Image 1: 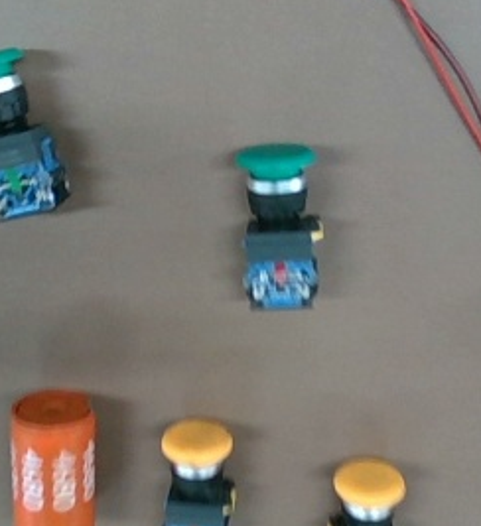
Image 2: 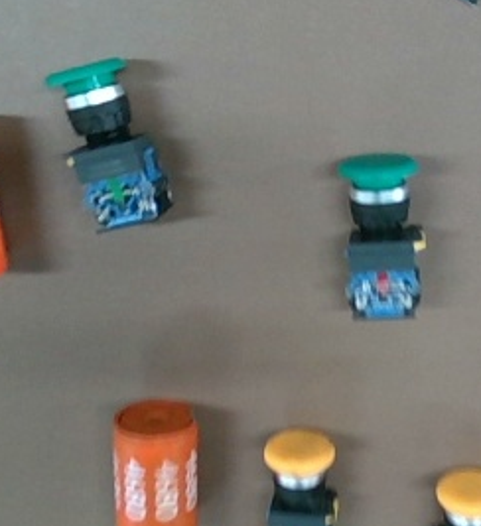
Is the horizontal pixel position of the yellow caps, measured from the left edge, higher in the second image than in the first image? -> yes
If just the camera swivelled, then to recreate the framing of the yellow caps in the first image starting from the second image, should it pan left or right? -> right
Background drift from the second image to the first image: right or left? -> left
